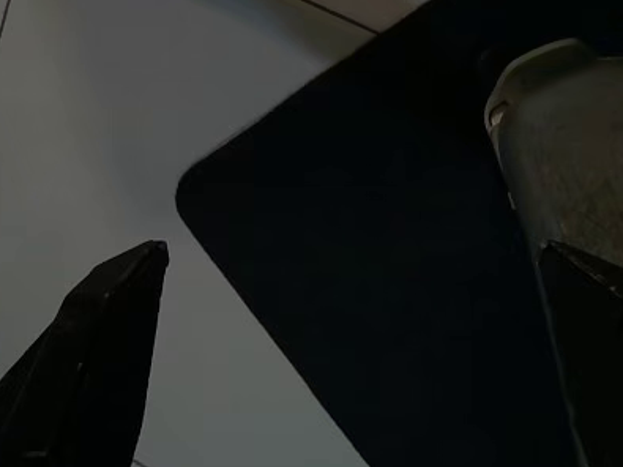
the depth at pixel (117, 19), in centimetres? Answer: 50.0 centimetres
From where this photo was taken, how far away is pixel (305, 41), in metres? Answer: 0.500 metres
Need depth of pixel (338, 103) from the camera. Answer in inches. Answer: 20.2 inches
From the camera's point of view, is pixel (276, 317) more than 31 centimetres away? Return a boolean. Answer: True
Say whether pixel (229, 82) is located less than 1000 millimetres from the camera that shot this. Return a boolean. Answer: True
